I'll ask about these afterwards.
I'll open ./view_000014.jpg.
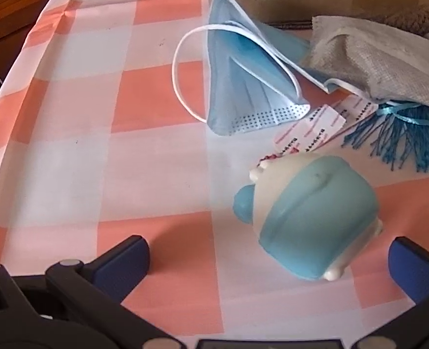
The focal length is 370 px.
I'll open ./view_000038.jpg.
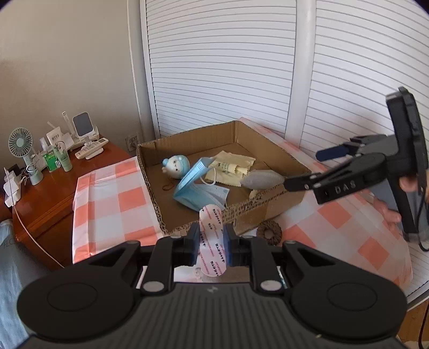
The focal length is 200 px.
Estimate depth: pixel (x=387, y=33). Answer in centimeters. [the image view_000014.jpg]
17.9
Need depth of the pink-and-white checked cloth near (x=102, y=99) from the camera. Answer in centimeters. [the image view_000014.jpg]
22.1
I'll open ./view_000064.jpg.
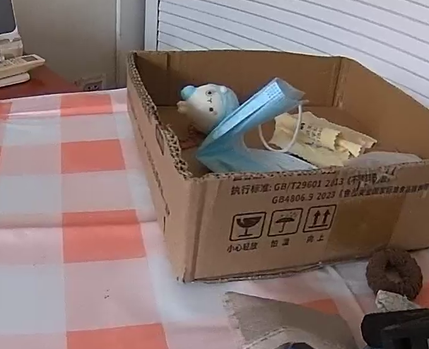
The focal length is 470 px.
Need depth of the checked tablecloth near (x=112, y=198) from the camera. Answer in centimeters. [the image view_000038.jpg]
38.0
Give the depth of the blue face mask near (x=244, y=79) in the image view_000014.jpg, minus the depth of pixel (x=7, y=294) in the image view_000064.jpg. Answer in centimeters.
-6.6
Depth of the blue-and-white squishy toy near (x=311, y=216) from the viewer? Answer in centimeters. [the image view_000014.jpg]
11.7
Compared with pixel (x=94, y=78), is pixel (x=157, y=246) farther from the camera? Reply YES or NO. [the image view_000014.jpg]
NO
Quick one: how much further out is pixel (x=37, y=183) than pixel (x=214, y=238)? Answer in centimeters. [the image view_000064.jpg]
9.3
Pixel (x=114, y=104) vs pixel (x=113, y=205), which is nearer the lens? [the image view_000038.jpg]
pixel (x=113, y=205)
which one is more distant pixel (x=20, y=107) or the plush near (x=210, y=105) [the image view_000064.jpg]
pixel (x=20, y=107)
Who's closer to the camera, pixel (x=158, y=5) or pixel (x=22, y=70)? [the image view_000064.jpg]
pixel (x=22, y=70)
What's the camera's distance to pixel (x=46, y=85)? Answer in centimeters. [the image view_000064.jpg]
69.5
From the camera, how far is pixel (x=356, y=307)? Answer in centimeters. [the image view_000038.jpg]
3.9
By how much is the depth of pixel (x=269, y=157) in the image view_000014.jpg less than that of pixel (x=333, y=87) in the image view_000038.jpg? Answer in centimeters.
20.7
